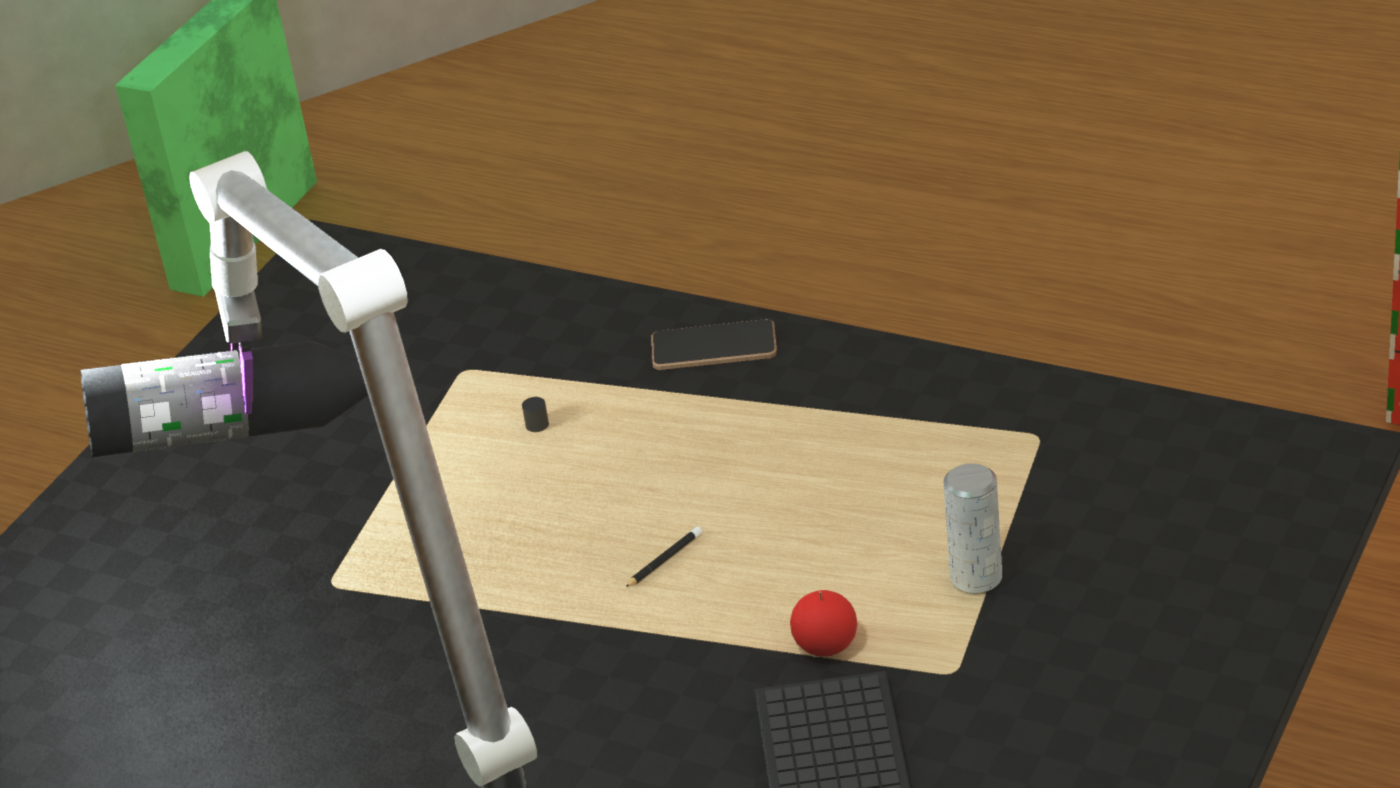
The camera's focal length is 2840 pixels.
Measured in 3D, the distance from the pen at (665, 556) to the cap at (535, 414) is 0.28 metres.
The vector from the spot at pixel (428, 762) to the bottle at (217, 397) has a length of 0.42 metres.
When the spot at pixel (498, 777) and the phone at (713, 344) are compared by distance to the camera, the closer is the spot at pixel (498, 777).
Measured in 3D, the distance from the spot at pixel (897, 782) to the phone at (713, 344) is 0.75 metres.
